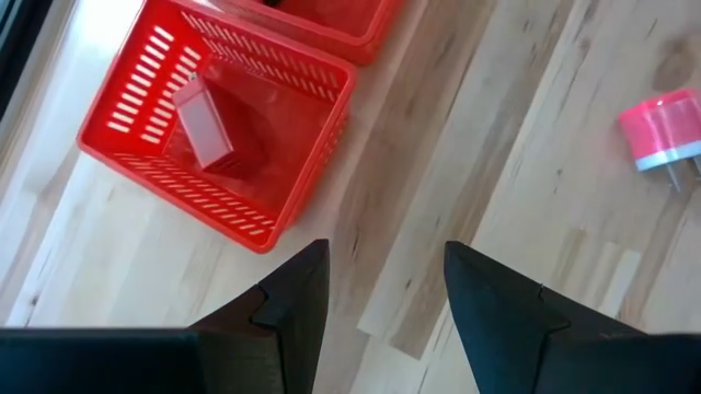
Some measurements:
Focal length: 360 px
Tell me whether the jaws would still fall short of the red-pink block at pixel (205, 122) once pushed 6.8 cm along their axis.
Yes.
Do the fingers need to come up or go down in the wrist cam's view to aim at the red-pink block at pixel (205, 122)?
up
